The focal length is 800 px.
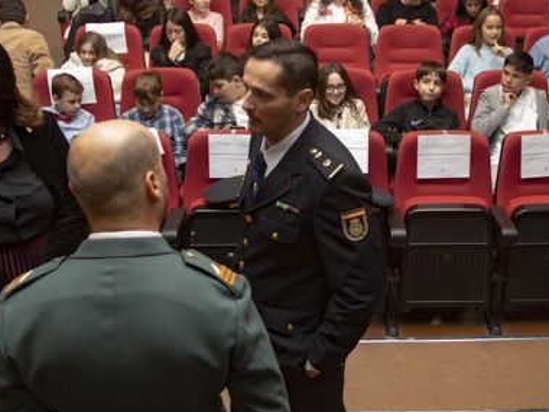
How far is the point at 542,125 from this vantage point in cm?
443

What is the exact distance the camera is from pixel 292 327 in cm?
219

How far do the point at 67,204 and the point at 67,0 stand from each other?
4.84 m

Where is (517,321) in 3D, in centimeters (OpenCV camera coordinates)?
(123, 58, 397)

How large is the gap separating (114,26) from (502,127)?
283 cm

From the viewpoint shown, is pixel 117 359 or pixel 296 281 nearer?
pixel 117 359

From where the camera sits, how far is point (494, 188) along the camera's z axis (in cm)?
417

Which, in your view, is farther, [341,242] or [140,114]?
[140,114]

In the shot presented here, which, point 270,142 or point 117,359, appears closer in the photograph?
point 117,359

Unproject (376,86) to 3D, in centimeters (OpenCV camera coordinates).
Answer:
(67, -77, 519)

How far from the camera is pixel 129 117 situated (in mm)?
4540

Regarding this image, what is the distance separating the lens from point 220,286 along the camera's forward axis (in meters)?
1.41

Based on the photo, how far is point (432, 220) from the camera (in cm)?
375

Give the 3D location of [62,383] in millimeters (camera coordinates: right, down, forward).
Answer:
(-364, 308, 1405)

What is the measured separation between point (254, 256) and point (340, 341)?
332 millimetres

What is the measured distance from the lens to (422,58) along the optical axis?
18.5ft

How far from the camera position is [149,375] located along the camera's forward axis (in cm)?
139

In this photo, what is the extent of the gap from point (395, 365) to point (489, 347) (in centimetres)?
48

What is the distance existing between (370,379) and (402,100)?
1898 mm

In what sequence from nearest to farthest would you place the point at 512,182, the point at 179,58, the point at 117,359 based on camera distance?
the point at 117,359 → the point at 512,182 → the point at 179,58

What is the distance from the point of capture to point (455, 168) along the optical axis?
4.02 metres

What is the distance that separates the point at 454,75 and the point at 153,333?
11.8ft

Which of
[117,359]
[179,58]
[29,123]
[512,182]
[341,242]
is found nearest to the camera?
[117,359]
